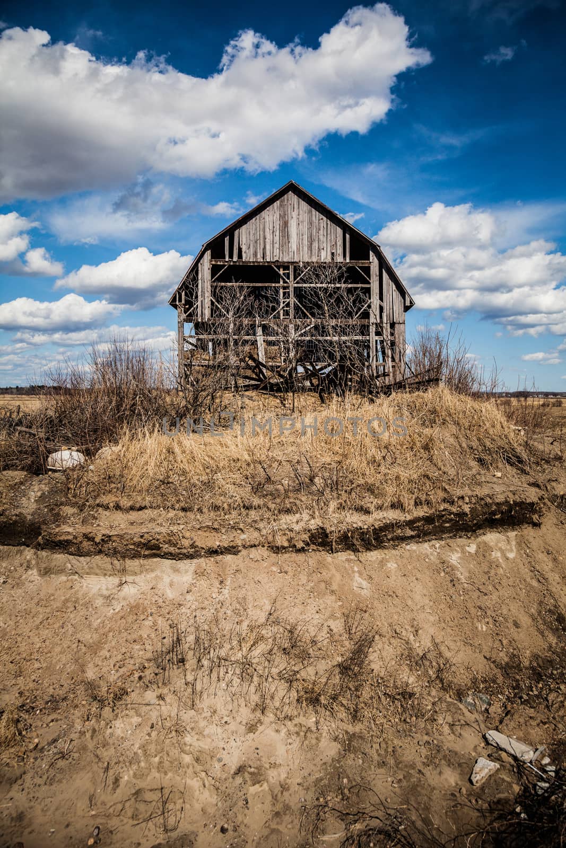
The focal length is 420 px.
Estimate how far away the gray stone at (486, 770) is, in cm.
417.6
